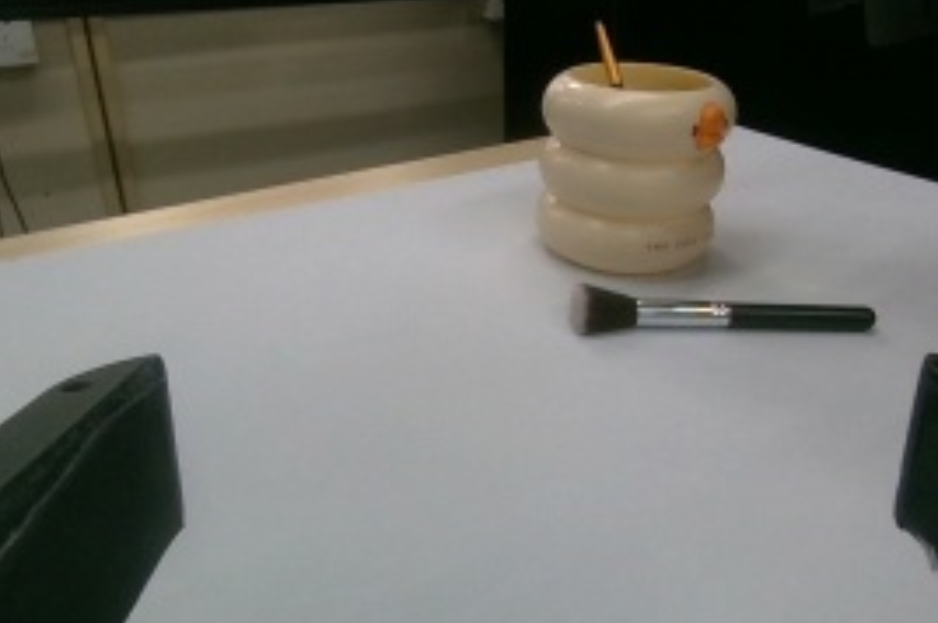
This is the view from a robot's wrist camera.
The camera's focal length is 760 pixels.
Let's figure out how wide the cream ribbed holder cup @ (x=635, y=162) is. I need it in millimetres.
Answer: 96 mm.
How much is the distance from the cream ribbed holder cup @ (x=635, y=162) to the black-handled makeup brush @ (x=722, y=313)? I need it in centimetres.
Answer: 8.8 cm.
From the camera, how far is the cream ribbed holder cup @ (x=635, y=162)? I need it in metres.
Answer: 0.385 m.
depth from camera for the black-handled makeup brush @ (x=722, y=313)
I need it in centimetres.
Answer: 36.6 cm.
